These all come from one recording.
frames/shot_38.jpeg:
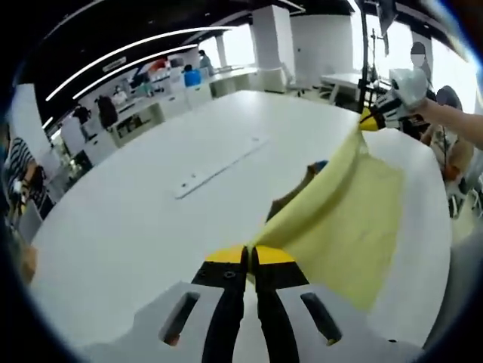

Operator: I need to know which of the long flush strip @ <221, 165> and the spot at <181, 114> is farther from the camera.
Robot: the spot at <181, 114>
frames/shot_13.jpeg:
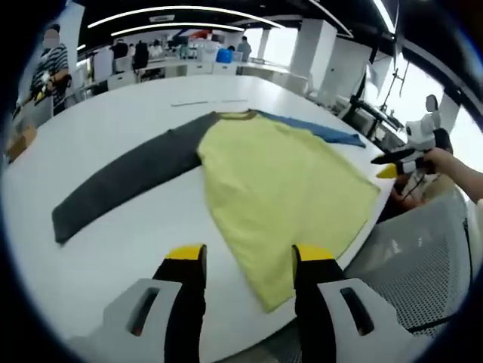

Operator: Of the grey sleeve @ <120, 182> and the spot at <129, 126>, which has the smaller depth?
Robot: the grey sleeve @ <120, 182>
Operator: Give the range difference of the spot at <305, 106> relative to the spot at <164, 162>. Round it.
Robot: about 41 cm
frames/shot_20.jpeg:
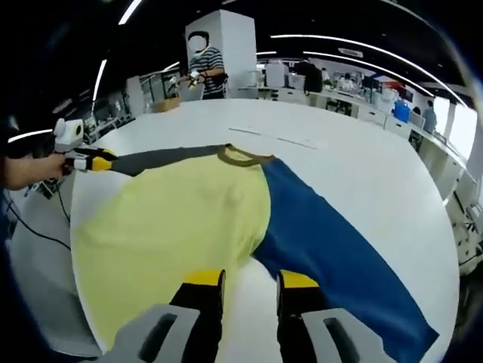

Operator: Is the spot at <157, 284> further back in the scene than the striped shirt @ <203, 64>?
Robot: no
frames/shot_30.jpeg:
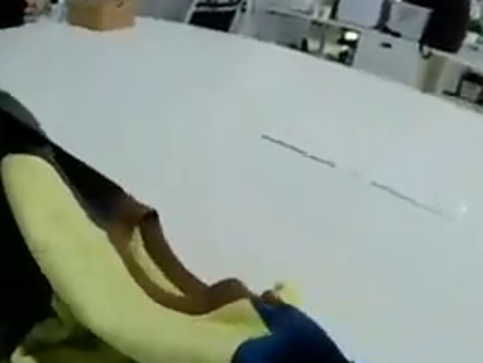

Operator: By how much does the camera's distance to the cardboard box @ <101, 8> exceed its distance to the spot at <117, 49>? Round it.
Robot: about 22 cm
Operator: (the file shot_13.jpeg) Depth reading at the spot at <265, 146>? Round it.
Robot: about 33 cm
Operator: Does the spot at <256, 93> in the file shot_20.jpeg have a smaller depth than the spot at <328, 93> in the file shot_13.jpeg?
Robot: yes
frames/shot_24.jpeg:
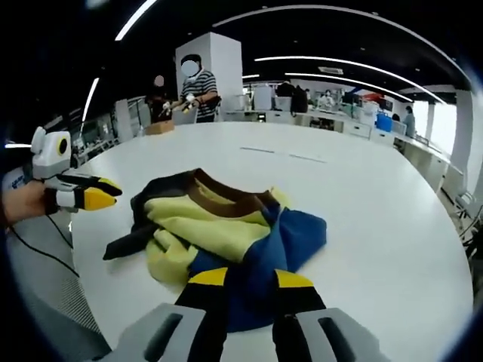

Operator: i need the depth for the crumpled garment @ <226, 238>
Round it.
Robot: about 15 cm
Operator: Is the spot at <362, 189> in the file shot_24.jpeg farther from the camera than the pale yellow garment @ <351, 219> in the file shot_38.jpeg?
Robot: yes
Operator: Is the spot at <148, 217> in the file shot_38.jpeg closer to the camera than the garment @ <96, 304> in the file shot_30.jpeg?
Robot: no
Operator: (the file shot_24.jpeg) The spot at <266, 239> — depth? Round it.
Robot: about 14 cm
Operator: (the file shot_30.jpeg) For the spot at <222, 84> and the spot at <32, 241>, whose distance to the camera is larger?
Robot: the spot at <222, 84>
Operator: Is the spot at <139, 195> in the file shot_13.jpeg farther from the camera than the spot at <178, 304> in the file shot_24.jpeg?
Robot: yes
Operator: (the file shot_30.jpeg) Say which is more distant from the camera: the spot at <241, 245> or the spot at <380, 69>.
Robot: the spot at <380, 69>
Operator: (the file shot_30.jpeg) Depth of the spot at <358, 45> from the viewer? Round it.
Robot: about 227 cm
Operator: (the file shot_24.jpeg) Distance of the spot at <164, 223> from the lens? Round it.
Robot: about 19 cm
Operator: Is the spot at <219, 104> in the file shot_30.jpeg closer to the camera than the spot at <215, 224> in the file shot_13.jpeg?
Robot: no
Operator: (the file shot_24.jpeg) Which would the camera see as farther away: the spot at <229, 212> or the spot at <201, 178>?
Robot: the spot at <201, 178>
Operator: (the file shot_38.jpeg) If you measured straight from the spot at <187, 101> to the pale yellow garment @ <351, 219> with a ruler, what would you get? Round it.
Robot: about 227 cm
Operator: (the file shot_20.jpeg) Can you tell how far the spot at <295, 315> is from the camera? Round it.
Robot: about 6 cm
